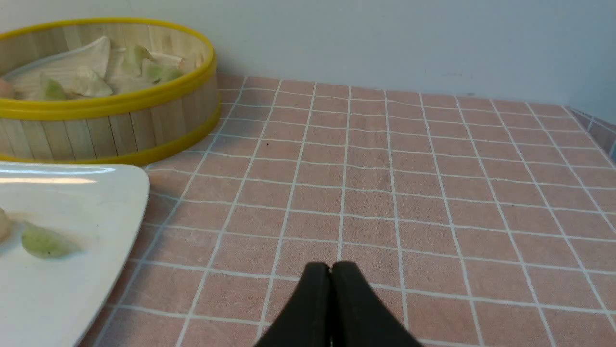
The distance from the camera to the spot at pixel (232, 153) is 451mm.
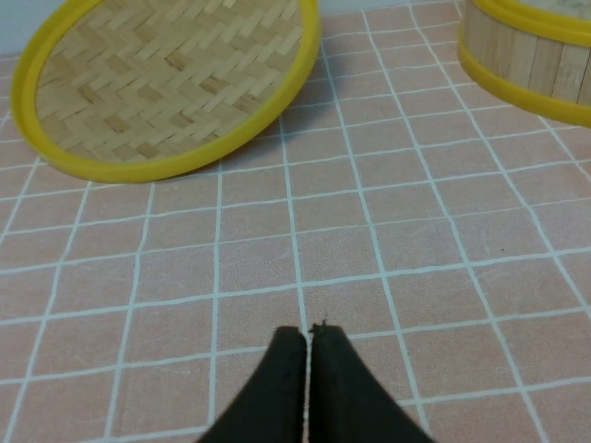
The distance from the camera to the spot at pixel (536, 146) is 388mm.
